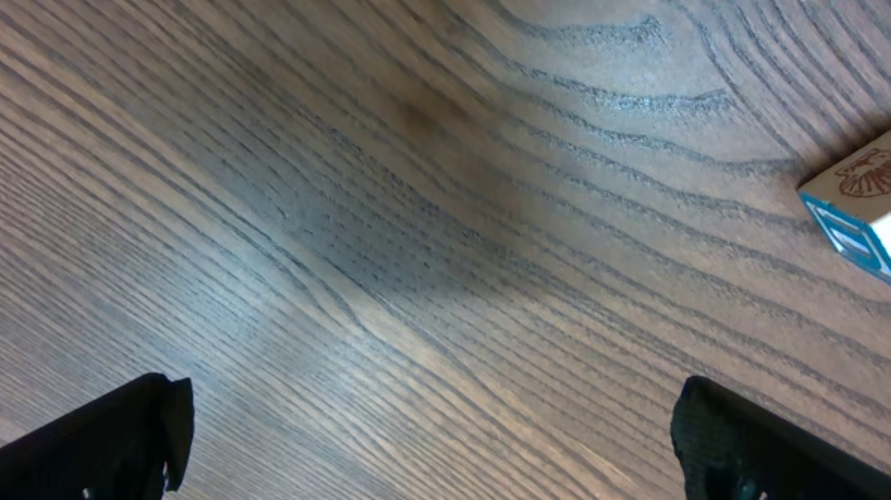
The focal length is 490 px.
Q: What move in the plane at right angles to the fingers makes the tool tip face the cube head-on, in cm? Leave out the unit. Count left and down as positive.
A: [-11.8, -2.4]
Q: 10 cm forward along the gripper axis — would that still leave it short of the cube? (yes/no)
A: No.
